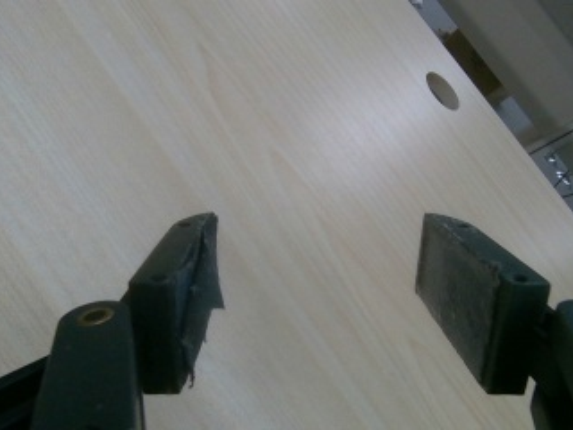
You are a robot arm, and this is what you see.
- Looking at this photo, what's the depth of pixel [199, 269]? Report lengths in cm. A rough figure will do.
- It's roughly 8 centimetres from the lens.
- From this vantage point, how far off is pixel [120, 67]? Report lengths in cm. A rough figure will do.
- 22 centimetres.
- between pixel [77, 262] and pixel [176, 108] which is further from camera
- I'd go with pixel [176, 108].
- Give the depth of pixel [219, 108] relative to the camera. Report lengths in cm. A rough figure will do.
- It's roughly 24 centimetres from the lens.
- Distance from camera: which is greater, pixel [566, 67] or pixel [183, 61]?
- I think pixel [566, 67].
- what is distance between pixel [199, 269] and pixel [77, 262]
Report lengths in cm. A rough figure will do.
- Looks like 11 centimetres.
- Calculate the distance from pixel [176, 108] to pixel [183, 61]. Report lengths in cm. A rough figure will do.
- Close to 4 centimetres.
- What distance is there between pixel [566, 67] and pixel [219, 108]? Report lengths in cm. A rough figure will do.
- Roughly 105 centimetres in a straight line.
